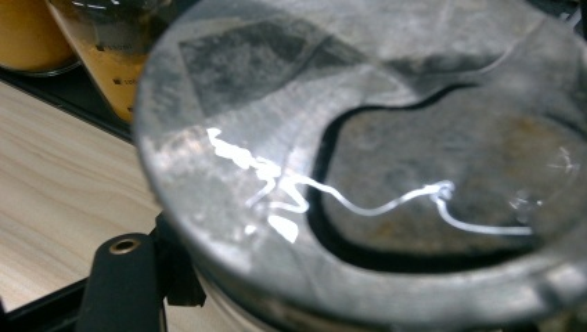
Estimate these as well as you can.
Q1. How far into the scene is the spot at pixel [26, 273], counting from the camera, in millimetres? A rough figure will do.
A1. about 156 mm

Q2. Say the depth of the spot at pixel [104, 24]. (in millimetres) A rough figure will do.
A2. about 143 mm

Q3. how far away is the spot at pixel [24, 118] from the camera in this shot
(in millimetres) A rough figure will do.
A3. about 213 mm

